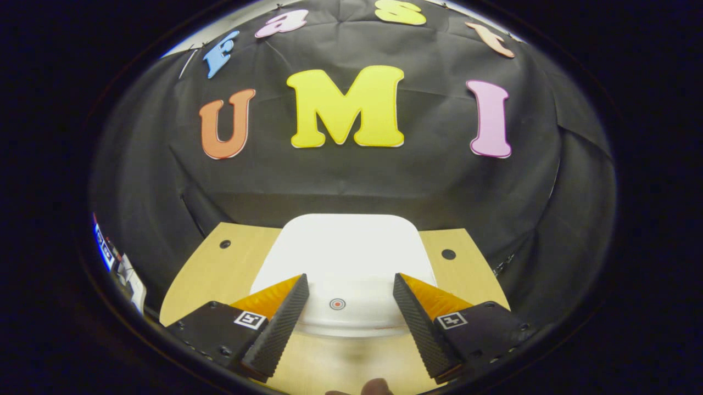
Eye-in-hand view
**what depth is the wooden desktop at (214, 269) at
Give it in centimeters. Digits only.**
43.2

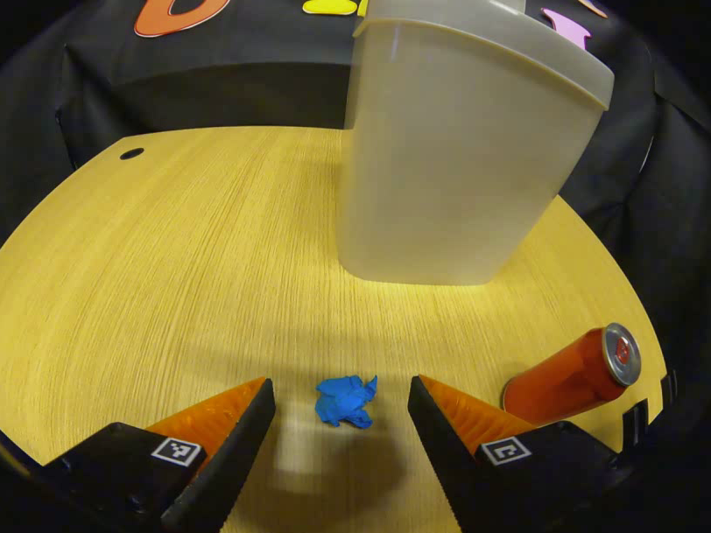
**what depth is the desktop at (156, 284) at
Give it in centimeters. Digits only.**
20.6

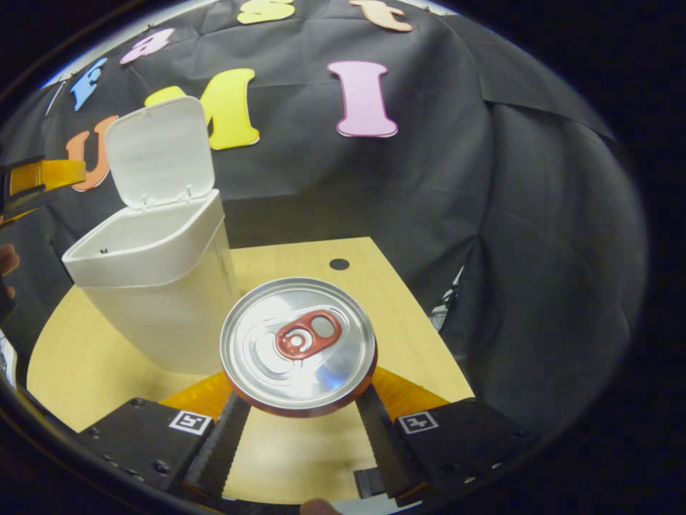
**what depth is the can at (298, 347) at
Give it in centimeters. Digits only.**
8.8

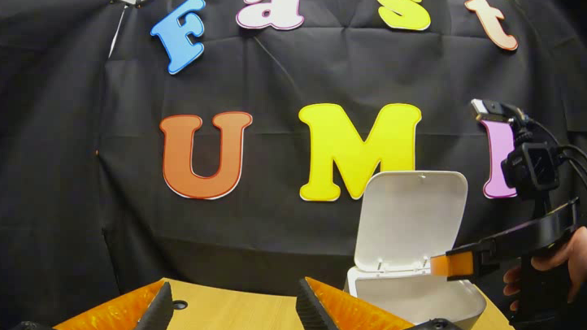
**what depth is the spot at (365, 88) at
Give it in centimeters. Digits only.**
75.8

